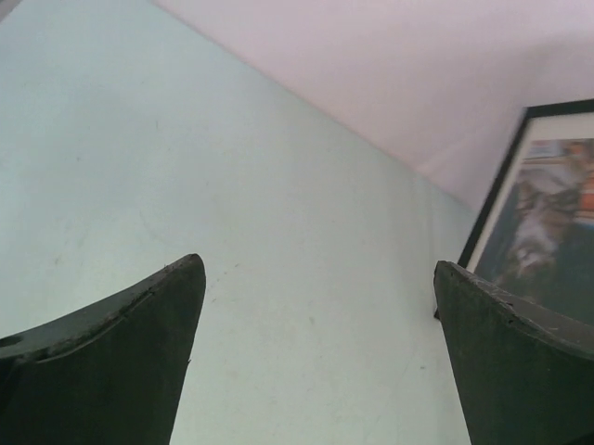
What is the direct line distance between the surface at x=148, y=169 and the surface at x=70, y=224 (inches)?
4.8
What is the direct line distance between the surface at x=337, y=40 and the surface at x=384, y=153 (inches)?
10.9
What is the direct line distance between the surface at x=109, y=166 and the surface at x=89, y=379 (inches)?
18.7
Distance of the surface at x=89, y=379 from the lens (inches)?
3.1
depth from camera for the surface at x=109, y=166
(Unit: inches)
19.8
Quick one: depth of the surface at x=459, y=342 (inches)?
4.7
